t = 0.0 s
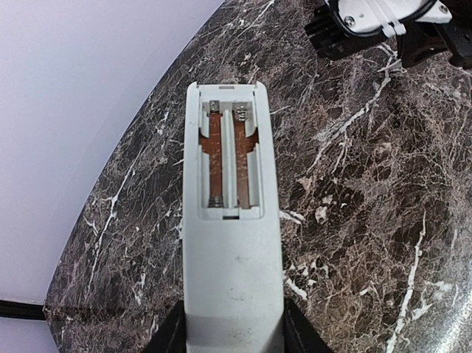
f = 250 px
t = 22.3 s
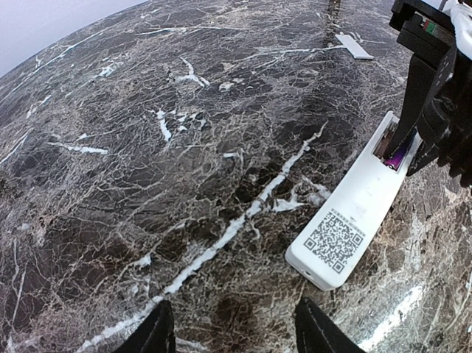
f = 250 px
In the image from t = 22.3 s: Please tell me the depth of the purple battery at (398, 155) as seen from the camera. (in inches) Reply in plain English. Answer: The depth is 5.9 in.
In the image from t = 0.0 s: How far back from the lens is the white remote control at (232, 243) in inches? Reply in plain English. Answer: Somewhere near 3.4 in.
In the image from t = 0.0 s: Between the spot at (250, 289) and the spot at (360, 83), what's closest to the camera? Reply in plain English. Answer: Pretty sure it's the spot at (250, 289).
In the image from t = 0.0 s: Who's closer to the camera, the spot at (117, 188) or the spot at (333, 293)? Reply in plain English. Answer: The spot at (333, 293) sits closer.
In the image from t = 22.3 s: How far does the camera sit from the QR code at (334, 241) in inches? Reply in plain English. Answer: It's roughly 4.8 in from the lens.
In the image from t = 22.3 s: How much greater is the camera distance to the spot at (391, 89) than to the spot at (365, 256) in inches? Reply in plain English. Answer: Roughly 3.3 in farther from the camera.
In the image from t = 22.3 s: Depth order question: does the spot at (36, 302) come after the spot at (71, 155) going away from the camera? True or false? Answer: false
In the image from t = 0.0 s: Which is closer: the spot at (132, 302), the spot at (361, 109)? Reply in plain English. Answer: Should be the spot at (361, 109).
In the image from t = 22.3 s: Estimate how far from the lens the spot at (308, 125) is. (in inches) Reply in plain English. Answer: Depth: 7.7 in.
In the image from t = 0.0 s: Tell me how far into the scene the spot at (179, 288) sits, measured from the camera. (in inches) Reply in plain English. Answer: It's roughly 10.6 in from the lens.
